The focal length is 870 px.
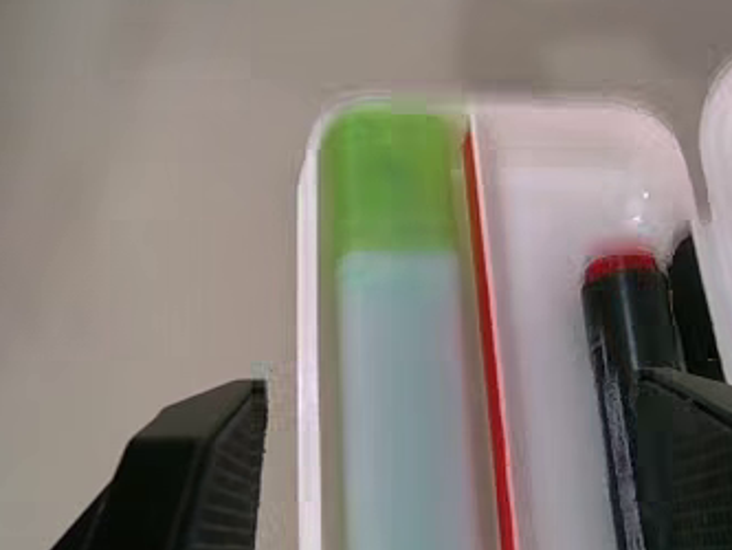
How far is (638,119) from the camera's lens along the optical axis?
8.45 inches

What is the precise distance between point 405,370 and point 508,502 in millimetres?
36

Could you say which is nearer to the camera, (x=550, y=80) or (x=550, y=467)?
(x=550, y=467)

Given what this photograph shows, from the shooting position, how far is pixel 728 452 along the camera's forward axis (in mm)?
78

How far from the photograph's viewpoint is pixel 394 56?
0.243 m

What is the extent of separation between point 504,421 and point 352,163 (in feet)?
0.224

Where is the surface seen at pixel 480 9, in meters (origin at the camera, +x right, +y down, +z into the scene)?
(0.032, -0.075, 0.252)

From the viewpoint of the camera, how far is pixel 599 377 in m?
0.187

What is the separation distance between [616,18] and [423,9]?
0.057 metres

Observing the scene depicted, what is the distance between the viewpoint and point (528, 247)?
206 millimetres

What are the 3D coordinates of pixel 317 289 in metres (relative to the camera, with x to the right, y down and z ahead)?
(-0.011, 0.004, 0.198)

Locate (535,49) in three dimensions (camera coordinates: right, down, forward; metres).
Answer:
(0.047, -0.063, 0.248)

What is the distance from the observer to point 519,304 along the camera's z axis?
200 mm

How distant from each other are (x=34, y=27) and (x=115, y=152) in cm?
4.6

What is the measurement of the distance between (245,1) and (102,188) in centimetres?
6.9

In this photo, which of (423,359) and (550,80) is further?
(550,80)

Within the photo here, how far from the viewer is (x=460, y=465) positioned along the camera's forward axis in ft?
0.590

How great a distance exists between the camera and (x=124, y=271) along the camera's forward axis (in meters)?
0.206

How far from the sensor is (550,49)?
0.816 ft

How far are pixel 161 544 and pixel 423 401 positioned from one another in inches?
4.86
